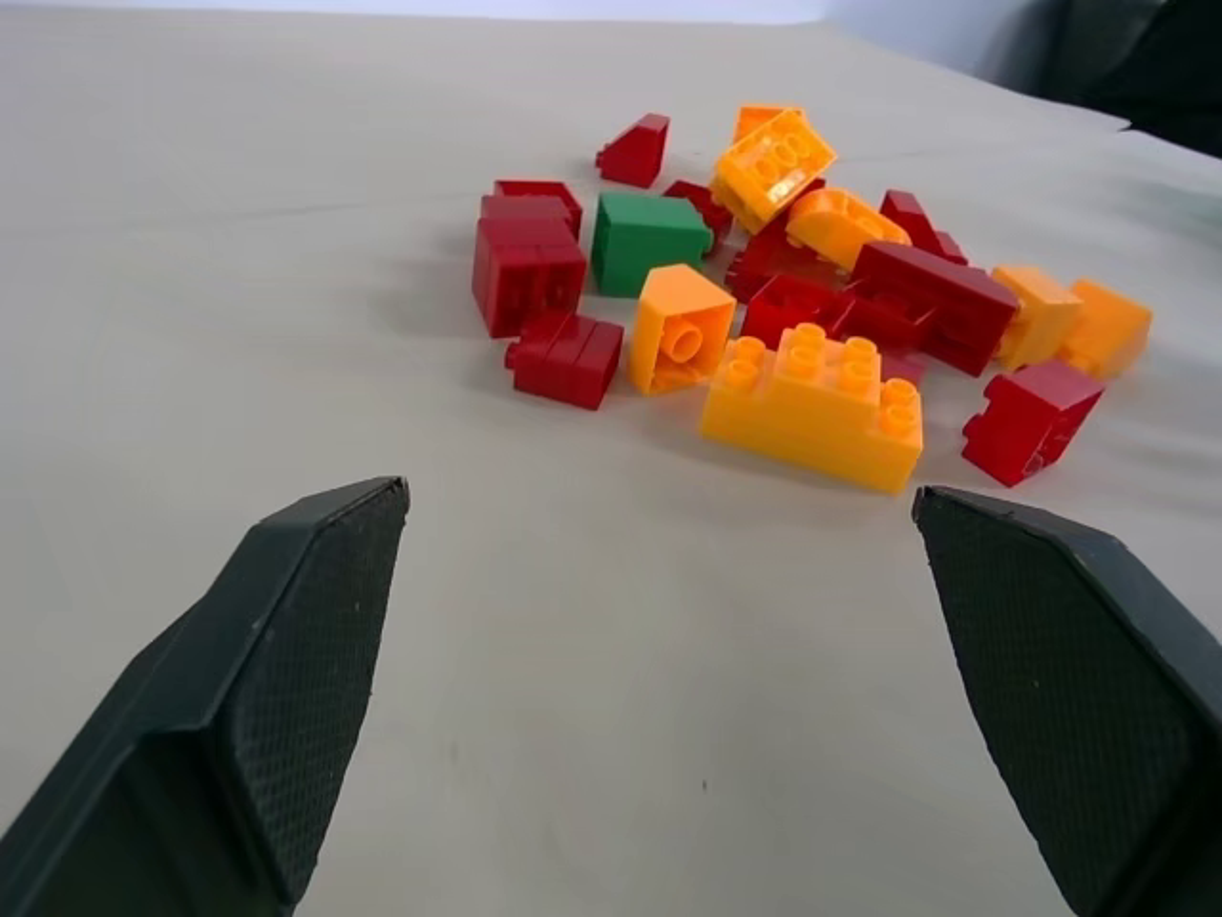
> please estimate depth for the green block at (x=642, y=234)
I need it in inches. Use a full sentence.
The distance from the camera to the green block at (x=642, y=234) is 11.0 inches.
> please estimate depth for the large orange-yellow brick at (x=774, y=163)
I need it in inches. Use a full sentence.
The distance from the camera to the large orange-yellow brick at (x=774, y=163) is 12.0 inches.
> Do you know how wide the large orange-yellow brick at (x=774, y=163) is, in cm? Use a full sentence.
The real-world width of the large orange-yellow brick at (x=774, y=163) is close to 3.4 centimeters.
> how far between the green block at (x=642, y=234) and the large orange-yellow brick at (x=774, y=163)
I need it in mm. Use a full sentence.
Taking depth into account, the green block at (x=642, y=234) and the large orange-yellow brick at (x=774, y=163) are 72 millimeters apart.
